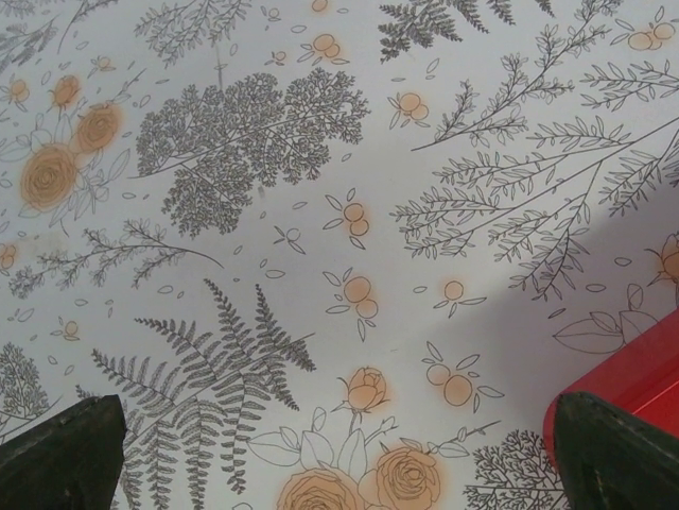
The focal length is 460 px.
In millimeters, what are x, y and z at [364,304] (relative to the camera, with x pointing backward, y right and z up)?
(-210, 11, -22)

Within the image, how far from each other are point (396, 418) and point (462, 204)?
99 mm

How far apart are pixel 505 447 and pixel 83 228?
238 millimetres

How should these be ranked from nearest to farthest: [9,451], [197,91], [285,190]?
[9,451] < [285,190] < [197,91]

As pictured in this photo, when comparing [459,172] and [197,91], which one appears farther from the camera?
[197,91]

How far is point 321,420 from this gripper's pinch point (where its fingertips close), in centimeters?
11.5

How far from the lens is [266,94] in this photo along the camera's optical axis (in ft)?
0.80

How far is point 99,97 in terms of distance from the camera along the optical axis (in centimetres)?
26.9

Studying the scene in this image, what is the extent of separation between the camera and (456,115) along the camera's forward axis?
0.22m

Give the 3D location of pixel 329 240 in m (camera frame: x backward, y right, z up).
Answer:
(-0.220, -0.005, 0.007)

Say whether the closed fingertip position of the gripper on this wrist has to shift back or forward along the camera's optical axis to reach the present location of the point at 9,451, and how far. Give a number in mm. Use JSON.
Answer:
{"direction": "back", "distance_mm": 29}

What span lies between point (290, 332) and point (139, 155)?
0.438 ft

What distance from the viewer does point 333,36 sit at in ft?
0.80

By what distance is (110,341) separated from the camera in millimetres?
233

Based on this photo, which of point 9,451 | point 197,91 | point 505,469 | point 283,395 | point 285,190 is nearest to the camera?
point 9,451

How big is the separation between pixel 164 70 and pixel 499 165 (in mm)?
193

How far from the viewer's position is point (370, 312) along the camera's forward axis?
20.9cm

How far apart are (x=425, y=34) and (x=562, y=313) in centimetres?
14.9

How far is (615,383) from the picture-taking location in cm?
15.6

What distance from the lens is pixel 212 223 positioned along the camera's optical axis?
0.23 m

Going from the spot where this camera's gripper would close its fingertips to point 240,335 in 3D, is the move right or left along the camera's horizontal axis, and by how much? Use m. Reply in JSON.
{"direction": "left", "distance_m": 0.047}

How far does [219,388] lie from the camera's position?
0.709ft

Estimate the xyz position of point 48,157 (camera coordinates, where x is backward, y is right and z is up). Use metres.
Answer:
(-0.268, -0.174, 0.058)

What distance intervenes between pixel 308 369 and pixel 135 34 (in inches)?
8.85

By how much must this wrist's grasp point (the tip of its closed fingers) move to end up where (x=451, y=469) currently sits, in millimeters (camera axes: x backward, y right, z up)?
(-93, 46, -53)

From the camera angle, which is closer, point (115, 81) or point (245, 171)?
point (245, 171)

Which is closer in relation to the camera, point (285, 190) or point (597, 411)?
point (597, 411)
